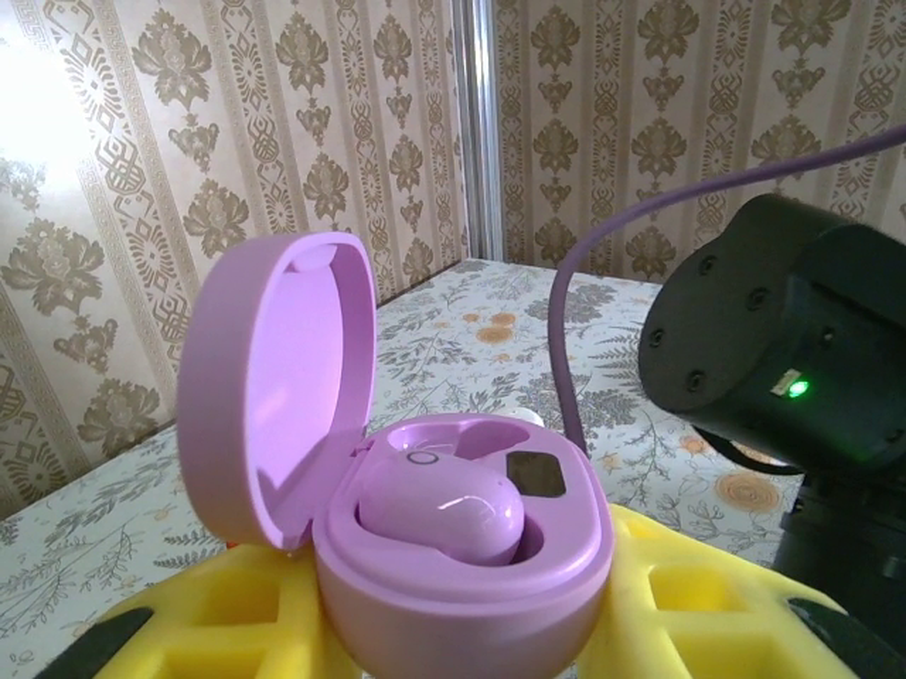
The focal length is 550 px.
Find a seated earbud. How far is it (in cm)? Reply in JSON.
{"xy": [448, 502], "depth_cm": 6.5}
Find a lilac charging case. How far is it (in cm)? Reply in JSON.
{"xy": [278, 453], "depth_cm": 8.1}
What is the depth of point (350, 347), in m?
0.106
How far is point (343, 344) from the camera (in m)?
0.106
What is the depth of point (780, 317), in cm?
13.4
